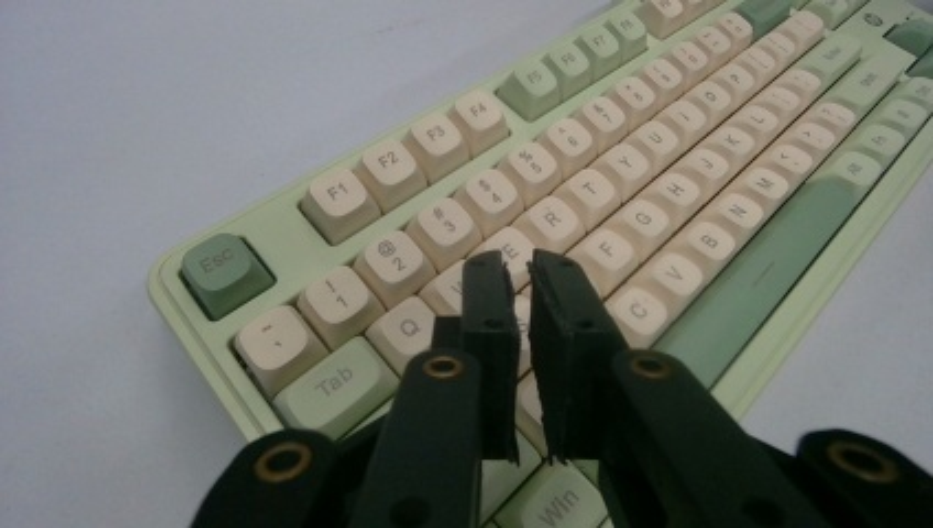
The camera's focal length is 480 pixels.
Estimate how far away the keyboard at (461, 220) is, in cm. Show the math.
Physical size ≈ 24.6 cm
Endpoints: (195, 235), (903, 196)
Size in pixels = √((903 - 195)² + (235 - 196)²) = 709 px
Depth = focal length · physical size / size in pixels = 480 · 24.6 / 709 = 16.7 cm
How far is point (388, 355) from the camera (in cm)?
12.5
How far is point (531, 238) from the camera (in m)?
0.15
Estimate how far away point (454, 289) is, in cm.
13.4
